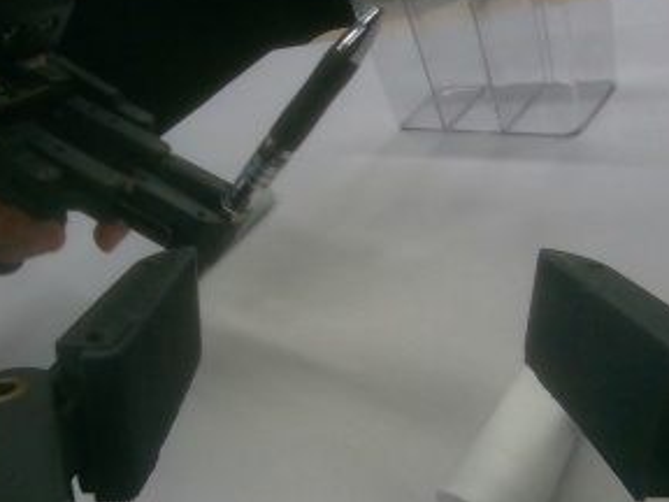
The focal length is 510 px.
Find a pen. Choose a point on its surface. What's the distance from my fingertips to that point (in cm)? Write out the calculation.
Where the fingertips would meet: pixel (357, 273), depth: about 11.2 cm
Pen: pixel (337, 66), depth: about 16.1 cm
Ahead = object depth - fingertip depth = 16.1 - 11.2 = 4.9 cm
Right of the fingertips: about -0.2 cm
Down from the fingertips: about -6.3 cm
Distance = sqrt(ahead^2 + right^2 + down^2) = sqrt(4.9^2 + (-0.2)^2 + (-6.3)^2) = 8.0 cm
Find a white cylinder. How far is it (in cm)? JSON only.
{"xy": [500, 489], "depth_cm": 13.2}
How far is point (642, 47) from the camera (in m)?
0.314
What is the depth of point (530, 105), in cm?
27.7
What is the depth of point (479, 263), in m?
0.231
